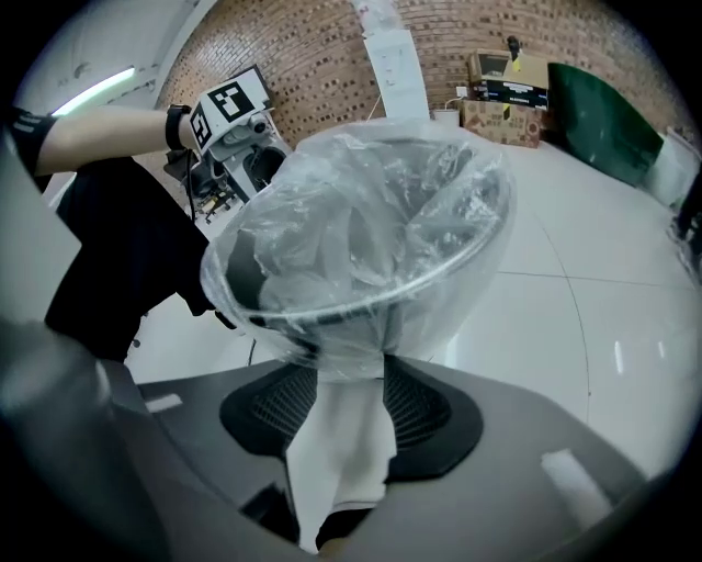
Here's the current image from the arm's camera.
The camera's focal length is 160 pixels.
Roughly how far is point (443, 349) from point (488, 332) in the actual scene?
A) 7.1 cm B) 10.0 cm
B
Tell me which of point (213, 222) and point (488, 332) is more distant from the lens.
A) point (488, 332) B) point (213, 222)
B
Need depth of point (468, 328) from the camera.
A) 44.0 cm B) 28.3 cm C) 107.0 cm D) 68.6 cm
B
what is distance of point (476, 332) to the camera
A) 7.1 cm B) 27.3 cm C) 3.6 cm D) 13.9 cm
B
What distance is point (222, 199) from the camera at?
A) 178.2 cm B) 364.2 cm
A
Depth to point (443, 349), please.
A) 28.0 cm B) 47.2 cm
A
